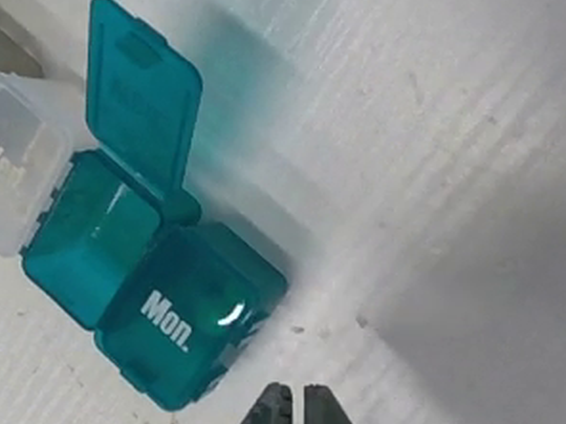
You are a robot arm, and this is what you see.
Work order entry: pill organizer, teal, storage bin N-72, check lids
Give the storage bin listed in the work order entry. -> N-72
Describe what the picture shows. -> A teal plastic pill organizer with one lid open and a closed compartment marked "Mon." sits on a pale, scuffed surface beside a translucent whitish container, with dark gripper tips at the bottom edge.
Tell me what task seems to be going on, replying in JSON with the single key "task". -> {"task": "handling a pill organizer, possibly opening or closing its lids"}
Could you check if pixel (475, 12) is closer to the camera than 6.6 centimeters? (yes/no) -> No.
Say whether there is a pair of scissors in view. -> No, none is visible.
